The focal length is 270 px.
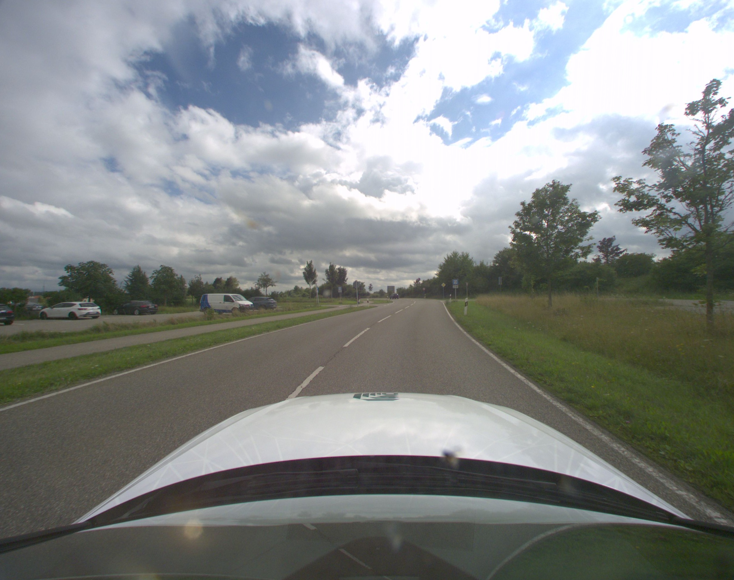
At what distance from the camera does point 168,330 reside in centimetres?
1345

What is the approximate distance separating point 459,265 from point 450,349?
5373 cm

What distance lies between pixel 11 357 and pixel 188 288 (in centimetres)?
3949

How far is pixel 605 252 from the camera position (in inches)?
1623

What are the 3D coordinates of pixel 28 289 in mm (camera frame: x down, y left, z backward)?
(99, 28617, -22858)

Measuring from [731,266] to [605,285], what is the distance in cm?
1061

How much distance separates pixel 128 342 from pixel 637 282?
149 ft

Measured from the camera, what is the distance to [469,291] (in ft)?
167

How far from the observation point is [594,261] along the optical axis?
136ft

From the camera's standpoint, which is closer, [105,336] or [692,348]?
[692,348]

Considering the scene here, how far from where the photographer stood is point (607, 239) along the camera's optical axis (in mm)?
41376

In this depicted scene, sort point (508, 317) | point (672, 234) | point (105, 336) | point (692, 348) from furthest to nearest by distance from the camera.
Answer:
point (508, 317), point (105, 336), point (672, 234), point (692, 348)

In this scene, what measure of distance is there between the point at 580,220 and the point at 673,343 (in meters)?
10.2

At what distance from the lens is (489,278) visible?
49.5 m

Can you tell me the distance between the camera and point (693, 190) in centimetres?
738

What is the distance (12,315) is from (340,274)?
4246cm

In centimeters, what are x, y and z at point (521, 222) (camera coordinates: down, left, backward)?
(-390, -897, -1647)

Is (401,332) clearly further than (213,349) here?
Yes

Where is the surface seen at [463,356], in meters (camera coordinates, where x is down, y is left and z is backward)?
(1.53, -2.10, -6.29)

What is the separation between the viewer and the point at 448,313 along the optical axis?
56.2 feet

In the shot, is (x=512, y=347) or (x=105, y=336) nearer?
(x=512, y=347)

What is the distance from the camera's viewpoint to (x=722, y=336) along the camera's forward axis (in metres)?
6.78

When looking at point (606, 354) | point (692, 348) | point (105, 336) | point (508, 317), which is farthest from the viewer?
point (508, 317)
